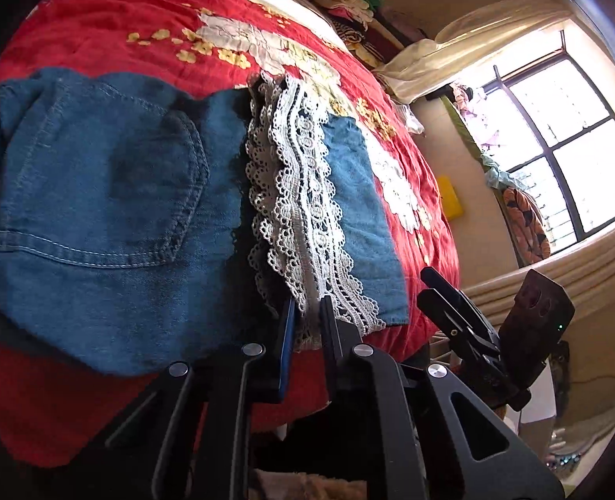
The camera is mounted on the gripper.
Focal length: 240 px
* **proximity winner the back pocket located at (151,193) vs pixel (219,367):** pixel (219,367)
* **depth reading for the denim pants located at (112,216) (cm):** 8.3
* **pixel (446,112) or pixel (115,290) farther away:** pixel (446,112)
